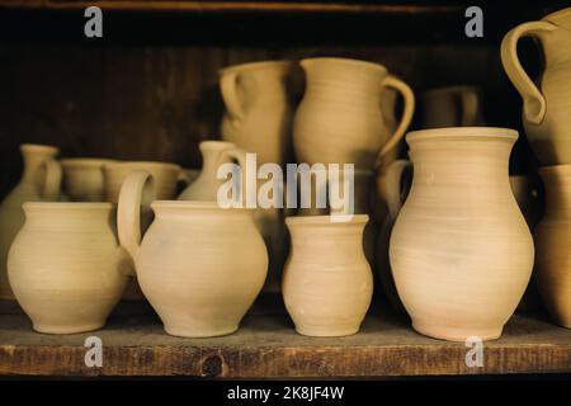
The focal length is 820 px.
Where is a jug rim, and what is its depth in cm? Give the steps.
Location: (463, 133)
Edges: (406, 135), (517, 132)
Size in the image = sqrt((517 - 406)^2 + (135 - 132)^2) = 111 px
Real size ≈ 10.2 cm
Distance = focal length * real size / size in the image = 820 * 10.2 / 111 = 75.4 cm
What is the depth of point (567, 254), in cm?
79.1
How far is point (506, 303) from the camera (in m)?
0.754
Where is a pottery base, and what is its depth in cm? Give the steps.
Location: (456, 333)
Edges: (413, 327), (499, 335)
Size in the image = sqrt((499 - 413)^2 + (335 - 327)^2) = 86 px
Real size ≈ 8.1 cm
Distance = focal length * real size / size in the image = 820 * 8.1 / 86 = 77.2 cm
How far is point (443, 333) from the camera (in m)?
0.763
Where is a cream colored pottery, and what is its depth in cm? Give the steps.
Location: (461, 236)
Edges: (461, 127), (461, 340)
Size in the image = 340 - 127 = 213 px
Real size ≈ 19.7 cm
Distance = focal length * real size / size in the image = 820 * 19.7 / 213 = 75.8 cm
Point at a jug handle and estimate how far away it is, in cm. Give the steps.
Location: (519, 72)
Edges: (519, 26), (532, 122)
Size in the image = sqrt((532 - 519)^2 + (122 - 26)^2) = 97 px
Real size ≈ 9.7 cm
Distance = focal length * real size / size in the image = 820 * 9.7 / 97 = 82.0 cm
